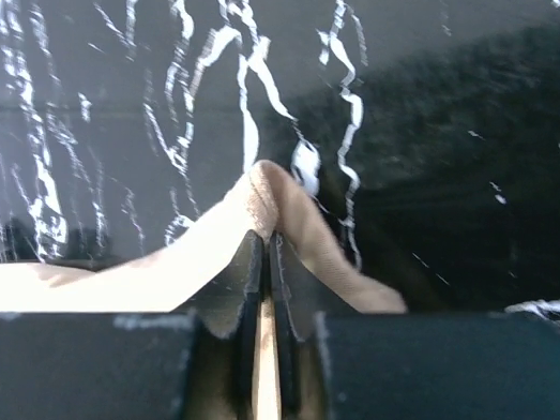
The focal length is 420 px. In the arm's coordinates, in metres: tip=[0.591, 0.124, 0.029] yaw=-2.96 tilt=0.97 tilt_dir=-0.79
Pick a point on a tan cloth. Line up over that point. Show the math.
Tan cloth: pixel (265, 203)
Spot straight below the gripper: (265, 241)
Offset right in the image ≈ -0.006 m
Offset up in the image ≈ 0.012 m
Image right, in the arm's axes = (cos(yaw), sin(yaw)) = (cos(-2.96), sin(-2.96)) = (-0.984, -0.181)
Image up, in the arm's axes = (-sin(yaw), cos(yaw)) = (0.181, -0.984)
Move = offset right * image right + offset up * image up = -0.006 * (-0.984, -0.181) + 0.012 * (0.181, -0.984) = (0.008, -0.011) m
New position = tip + move = (0.591, 0.124) + (0.008, -0.011) = (0.599, 0.113) m
Length of the move = sqrt(0.008^2 + (-0.011)^2) = 0.014 m
Lined up before the move (within 0.02 m)? 0.014 < 0.02, so yes
